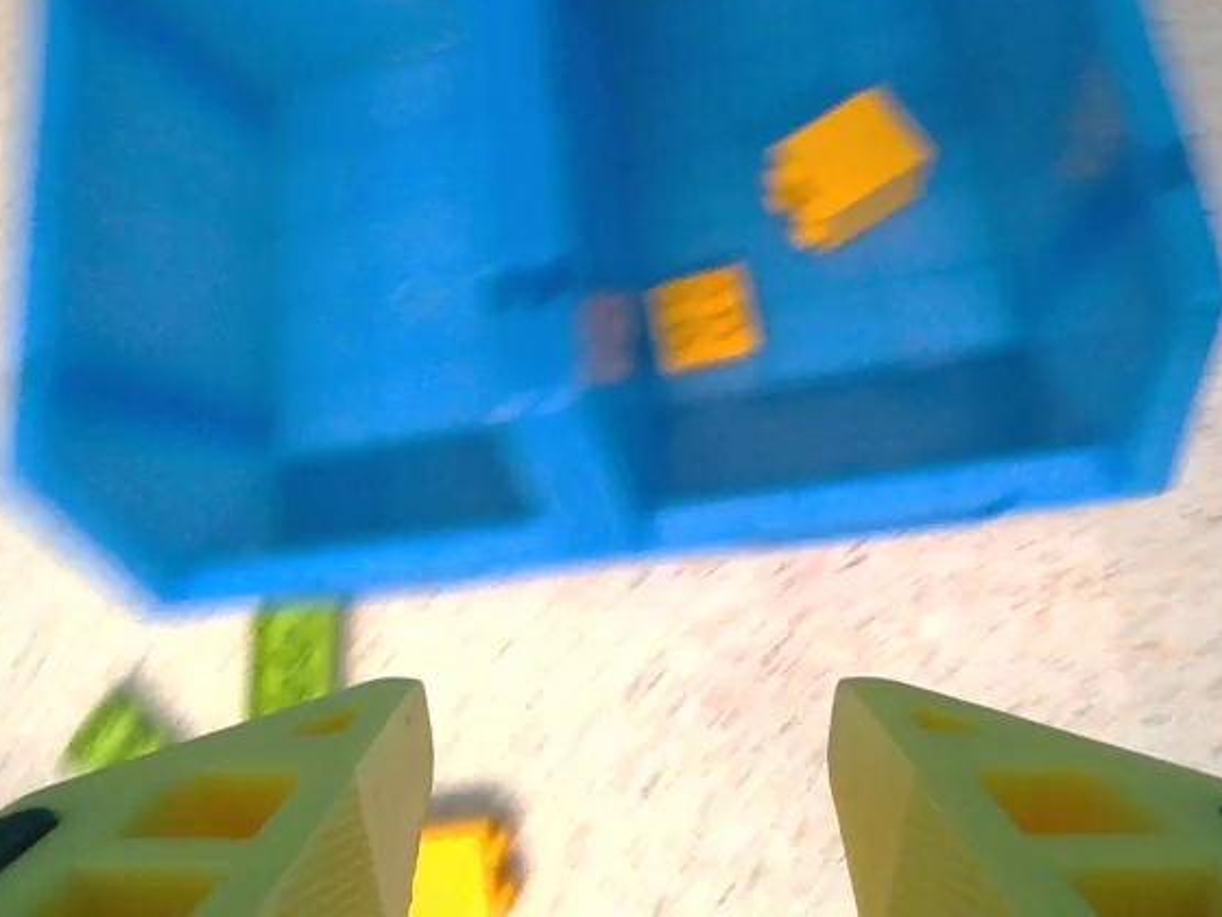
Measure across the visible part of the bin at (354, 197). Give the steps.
Physical size ≈ 31.0 cm
Opposite edges: (16, 240), (1216, 240)
Apparent size = 1216 − 16 = 1200 px
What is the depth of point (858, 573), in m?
0.286
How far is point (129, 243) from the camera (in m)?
0.279
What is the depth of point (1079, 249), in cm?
22.9
